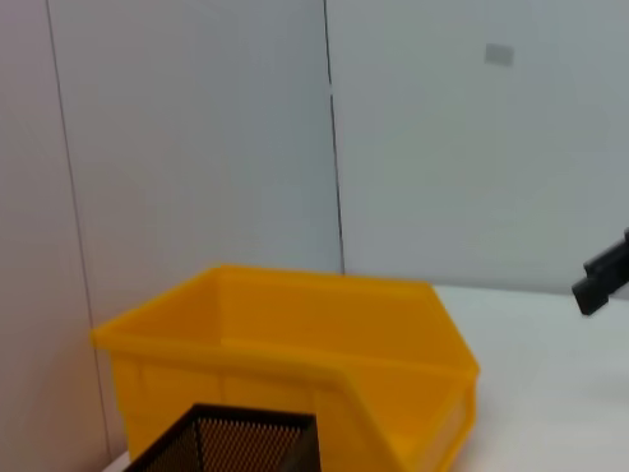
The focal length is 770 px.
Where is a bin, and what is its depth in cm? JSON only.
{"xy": [296, 345], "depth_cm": 59.3}
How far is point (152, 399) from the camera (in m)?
0.499
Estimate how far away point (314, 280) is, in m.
0.582
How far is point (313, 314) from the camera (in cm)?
58.4
